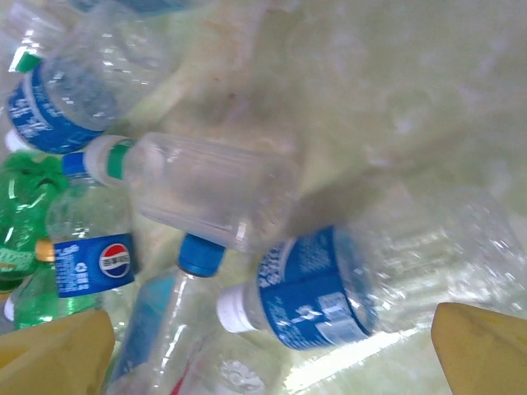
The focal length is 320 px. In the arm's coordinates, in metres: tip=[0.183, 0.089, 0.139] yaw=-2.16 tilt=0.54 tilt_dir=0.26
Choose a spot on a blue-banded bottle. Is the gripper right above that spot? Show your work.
Blue-banded bottle: pixel (329, 281)
Where the gripper would land: (332, 258)
Offset right in the image: about 0.000 m
Offset up in the image: about -0.009 m
Image right, in the arm's axes = (cos(yaw), sin(yaw)) = (cos(-2.16), sin(-2.16)) = (-0.556, -0.831)
Image up, in the arm's axes = (-sin(yaw), cos(yaw)) = (0.831, -0.556)
Move = offset right * image right + offset up * image up = 0.000 * (-0.556, -0.831) + (-0.009) * (0.831, -0.556) = (-0.007, 0.005) m
Goal = tip + move = (0.183, 0.089) + (-0.007, 0.005) = (0.176, 0.094) m
Distance to move = sqrt((-0.007)^2 + 0.005^2) = 0.009 m
Lined up (within 0.02 m)? 0.009 < 0.02, so yes
